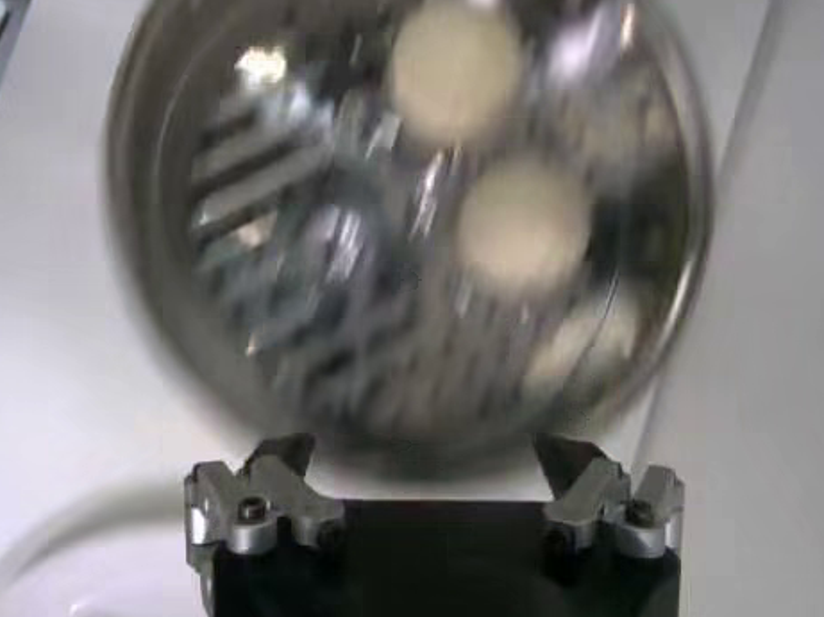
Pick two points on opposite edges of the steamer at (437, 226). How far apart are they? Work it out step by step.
Real size ≈ 27.9 cm
Edges: (126, 226), (708, 226)
Apparent size = 708 - 126 = 582 px
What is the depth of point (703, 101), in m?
0.543
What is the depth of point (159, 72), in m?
0.276
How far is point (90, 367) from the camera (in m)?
0.444
